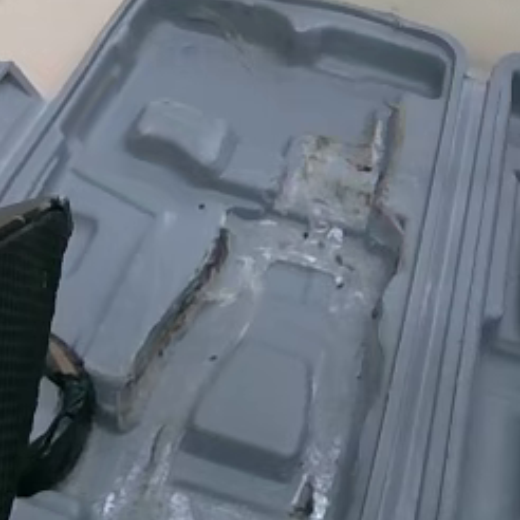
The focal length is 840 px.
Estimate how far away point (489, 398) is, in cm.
20.5
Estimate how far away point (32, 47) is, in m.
0.300
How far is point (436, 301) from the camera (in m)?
0.219
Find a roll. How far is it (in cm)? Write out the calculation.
Position in the image: (60, 419)
Opposite edges: (48, 488), (76, 356)
Size in pixels = sqrt((76 - 48)^2 + (488 - 356)^2) = 135 px
True size ≈ 3.0 cm
Distance from the camera = focal length * true size / size in pixels = 840 * 3.0 / 135 = 18.7 cm
